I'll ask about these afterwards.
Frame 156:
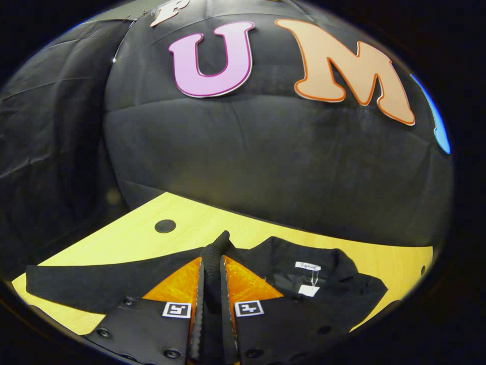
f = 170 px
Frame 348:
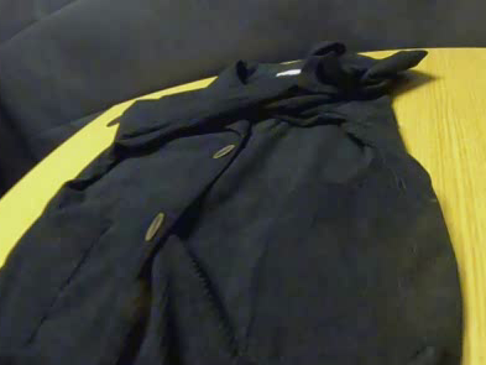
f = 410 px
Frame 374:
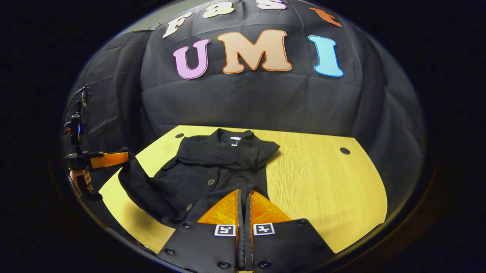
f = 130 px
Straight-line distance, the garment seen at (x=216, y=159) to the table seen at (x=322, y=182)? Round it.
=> 31 centimetres.
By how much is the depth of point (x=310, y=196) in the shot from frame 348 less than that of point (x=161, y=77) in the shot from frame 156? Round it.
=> 14 centimetres.
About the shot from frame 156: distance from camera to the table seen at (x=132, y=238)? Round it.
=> 26 centimetres.
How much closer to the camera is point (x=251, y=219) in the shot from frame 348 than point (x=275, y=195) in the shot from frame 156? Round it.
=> 15 centimetres.
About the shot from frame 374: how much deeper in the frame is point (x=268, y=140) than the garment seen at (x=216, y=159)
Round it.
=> 17 centimetres.
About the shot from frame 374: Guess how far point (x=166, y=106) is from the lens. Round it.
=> 73 centimetres.
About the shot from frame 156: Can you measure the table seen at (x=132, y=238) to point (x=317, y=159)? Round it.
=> 43 centimetres.
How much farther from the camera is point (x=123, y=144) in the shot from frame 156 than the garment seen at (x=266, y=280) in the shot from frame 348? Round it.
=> 33 centimetres.
